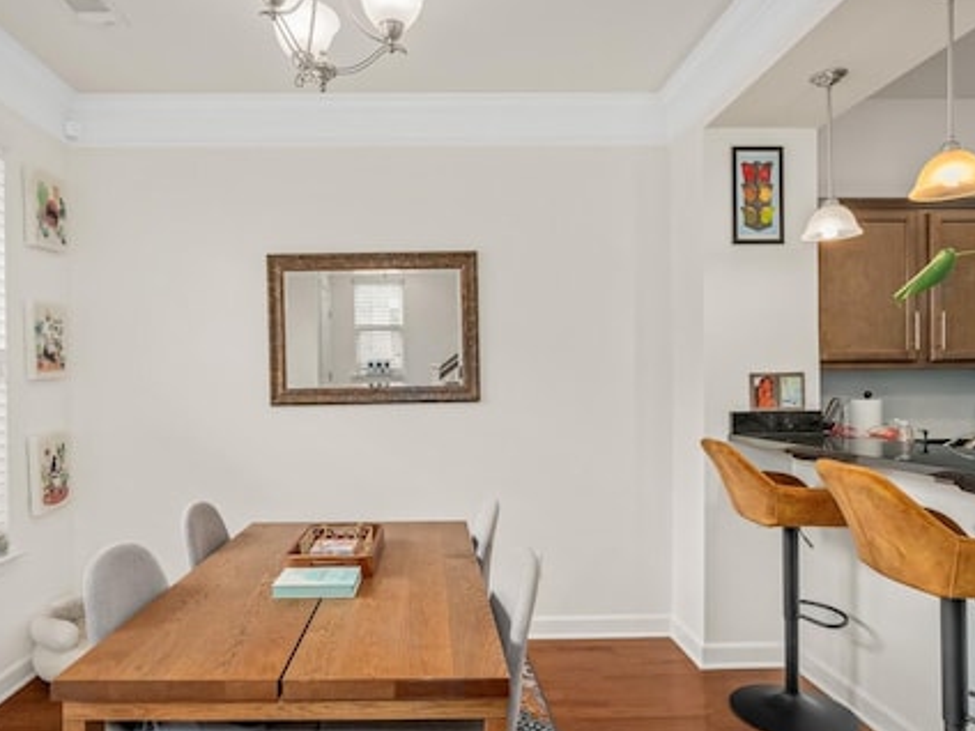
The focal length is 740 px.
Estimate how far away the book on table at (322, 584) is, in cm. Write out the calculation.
Endpoints: (272, 582), (361, 582)
Physical size ~ 24.1 cm
Size in the image = 361 - 272 = 89 px
Depth = focal length * physical size / size in the image = 740 * 24.1 / 89 = 200.4 cm
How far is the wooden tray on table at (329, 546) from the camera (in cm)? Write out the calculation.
Endpoints: (294, 543), (380, 554)
Physical size ~ 27.3 cm
Size in the image = sqrt((380 - 294)**2 + (554 - 543)**2) = 87 px
Depth = focal length * physical size / size in the image = 740 * 27.3 / 87 = 232.2 cm
